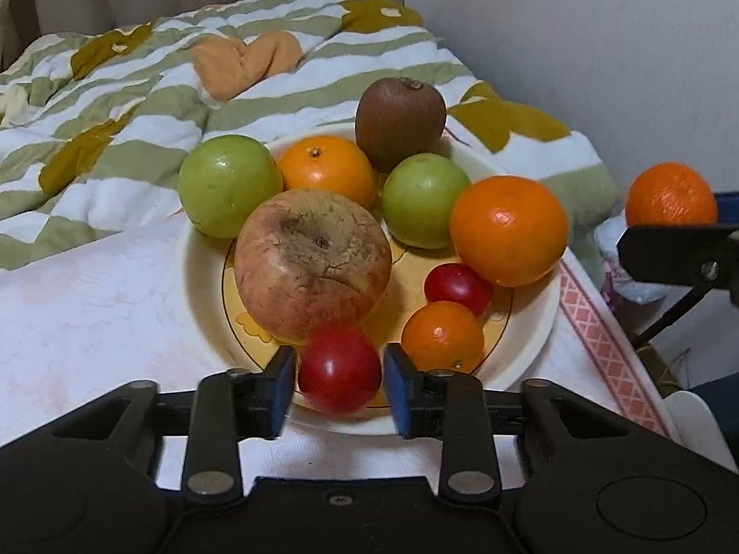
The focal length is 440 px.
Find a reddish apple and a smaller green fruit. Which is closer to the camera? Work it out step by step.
Reddish apple: at (340, 368), depth ≈ 13.9 cm
Smaller green fruit: at (422, 189), depth ≈ 22.9 cm
Comparison: 13.9 < 22.9
Answer: reddish apple
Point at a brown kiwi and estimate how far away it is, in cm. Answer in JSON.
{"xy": [402, 112], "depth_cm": 23.7}
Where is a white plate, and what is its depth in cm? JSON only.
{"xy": [199, 253], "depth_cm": 22.8}
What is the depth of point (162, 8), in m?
1.09
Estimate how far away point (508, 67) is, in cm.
84.8
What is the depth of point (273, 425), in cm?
10.5
